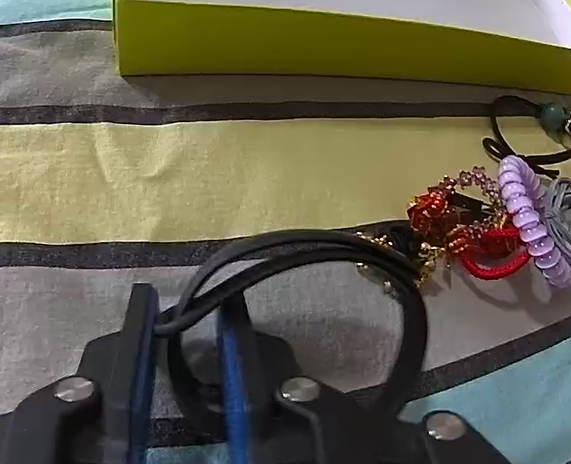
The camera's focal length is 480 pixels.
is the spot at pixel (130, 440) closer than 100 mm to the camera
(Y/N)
Y.

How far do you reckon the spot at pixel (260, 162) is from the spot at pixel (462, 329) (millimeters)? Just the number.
88

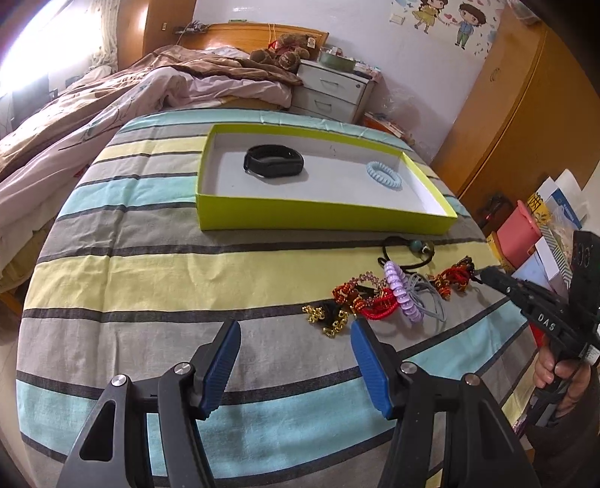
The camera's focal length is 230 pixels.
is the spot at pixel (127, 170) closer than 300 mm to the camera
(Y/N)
Y.

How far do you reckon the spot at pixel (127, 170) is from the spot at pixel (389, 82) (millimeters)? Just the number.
1653

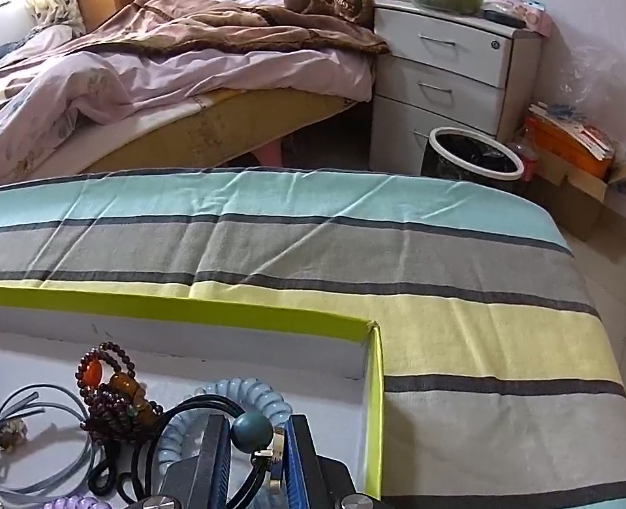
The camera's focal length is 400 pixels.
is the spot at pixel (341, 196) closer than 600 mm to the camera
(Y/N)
Y.

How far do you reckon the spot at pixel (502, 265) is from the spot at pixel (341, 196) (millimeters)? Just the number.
106

